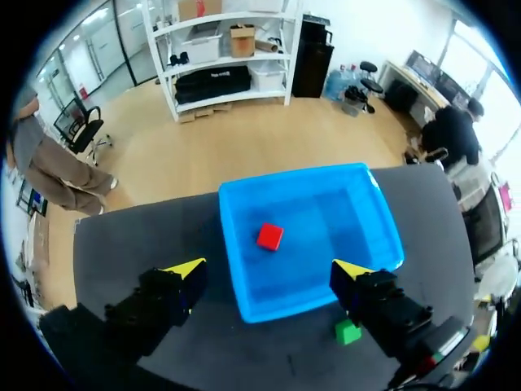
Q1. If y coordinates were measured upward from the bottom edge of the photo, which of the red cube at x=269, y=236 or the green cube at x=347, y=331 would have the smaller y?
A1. the green cube

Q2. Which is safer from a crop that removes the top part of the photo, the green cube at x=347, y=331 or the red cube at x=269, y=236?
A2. the green cube

